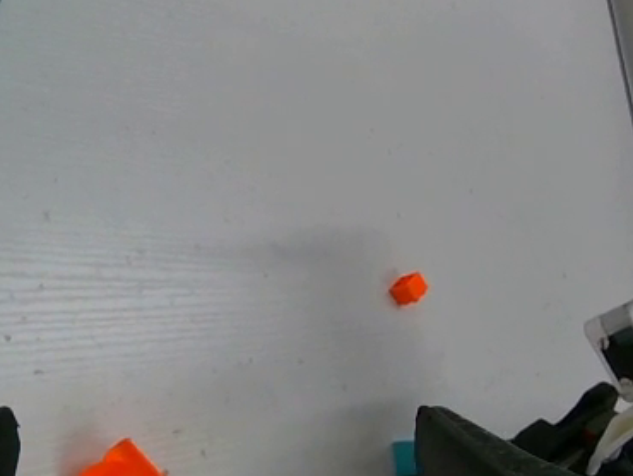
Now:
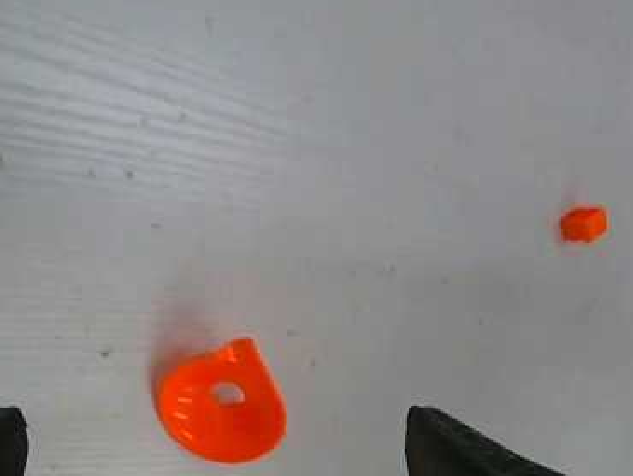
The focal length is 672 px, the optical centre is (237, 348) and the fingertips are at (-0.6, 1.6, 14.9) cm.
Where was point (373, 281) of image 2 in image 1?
[236, 375]
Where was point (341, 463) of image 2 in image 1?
out of view
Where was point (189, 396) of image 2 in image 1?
out of view
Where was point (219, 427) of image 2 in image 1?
out of view
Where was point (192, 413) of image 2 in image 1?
out of view
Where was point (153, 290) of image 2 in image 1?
[47, 422]
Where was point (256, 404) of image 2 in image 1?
out of view
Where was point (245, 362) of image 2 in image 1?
[129, 458]
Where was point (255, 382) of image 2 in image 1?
out of view
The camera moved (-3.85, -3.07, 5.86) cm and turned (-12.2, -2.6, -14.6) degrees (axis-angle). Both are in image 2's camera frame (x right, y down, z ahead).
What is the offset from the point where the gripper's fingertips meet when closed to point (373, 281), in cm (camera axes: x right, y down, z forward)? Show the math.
Match in image 1: (236, 375)
Lens distortion: small
With the camera's turn undone = (236, 375) rotated by (12.2, 2.6, 14.6) degrees = (278, 235)
Disparity in x = 278 − 373 = -95 px
Pixels from centre = 278 − 237 = 41 px
Depth = (focal length × move right − pixels from centre × move ahead) ÷ disparity = (672 × (-3.85) − 41 × 5.86) ÷ (-95) = (-2587.2 − 240.26) ÷ (-95) = -2827.46 ÷ (-95) = 29.8 cm
Right of the camera = (x − centre x) × depth ÷ focal length = (373 − 237) × 29.8 ÷ 672 = 6.0 cm
Down from the camera = (y − centre y) × depth ÷ focal length = (281 − 348) × 29.8 ÷ 672 = -3.0 cm
From the fingertips = (right, down, depth) − fingertips = (6.0, -3.0, 29.8) − (-0.6, 1.6, 14.9) = (6.6, -4.6, 14.9) cm
Between the fingers? no
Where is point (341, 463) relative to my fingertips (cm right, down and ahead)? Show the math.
Match in image 1: out of view, so can't triangulate
Estimated depth ≈ 30.6 cm
Right of the camera = (x − centre x) × depth ÷ focal length = (341 − 237) × 30.6 ÷ 672 = 4.7 cm
Down from the camera = (y − centre y) × depth ÷ focal length = (463 − 348) × 30.6 ÷ 672 = 5.2 cm
From the fingertips = (right, down, depth) − fingertips = (4.7, 5.2, 30.6) − (-0.6, 1.6, 14.9) = (5.3, 3.6, 15.7) cm
Between the fingers? no
